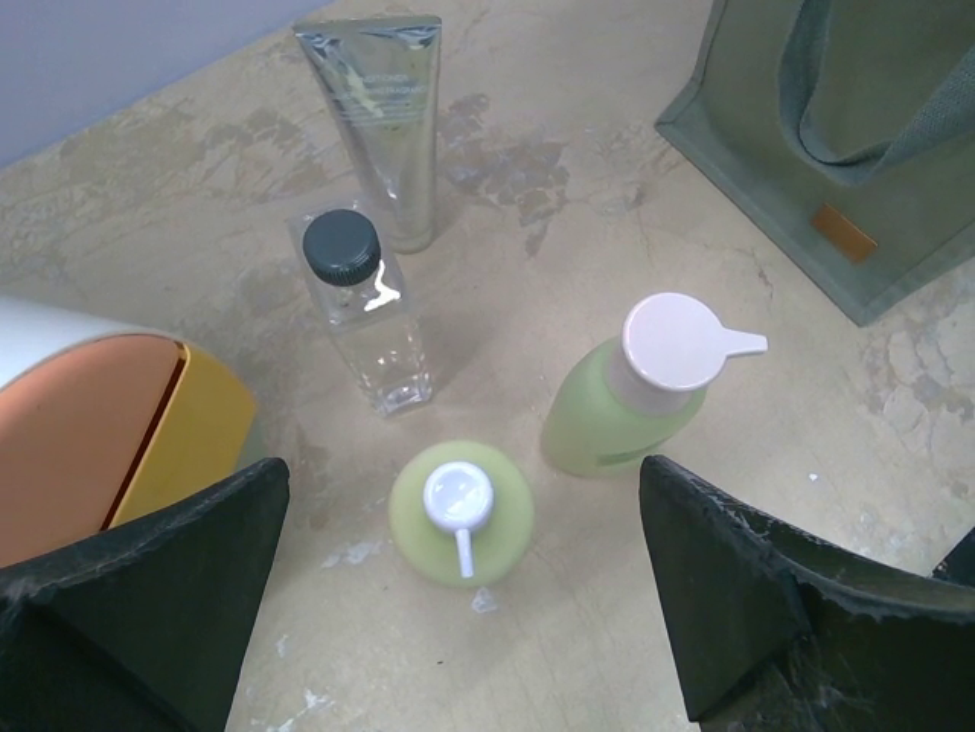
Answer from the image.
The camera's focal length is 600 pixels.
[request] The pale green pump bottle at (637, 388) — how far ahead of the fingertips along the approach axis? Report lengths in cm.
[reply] approximately 9.7 cm
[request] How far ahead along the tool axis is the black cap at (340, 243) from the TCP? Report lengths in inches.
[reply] approximately 6.0 in
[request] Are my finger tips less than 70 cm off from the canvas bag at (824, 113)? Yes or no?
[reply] yes
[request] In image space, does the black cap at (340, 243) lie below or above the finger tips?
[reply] above
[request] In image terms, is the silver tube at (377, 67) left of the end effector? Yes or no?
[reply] yes
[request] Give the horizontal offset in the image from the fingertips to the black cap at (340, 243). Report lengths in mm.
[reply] left: 64 mm
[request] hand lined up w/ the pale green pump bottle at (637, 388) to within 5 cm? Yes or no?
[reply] no
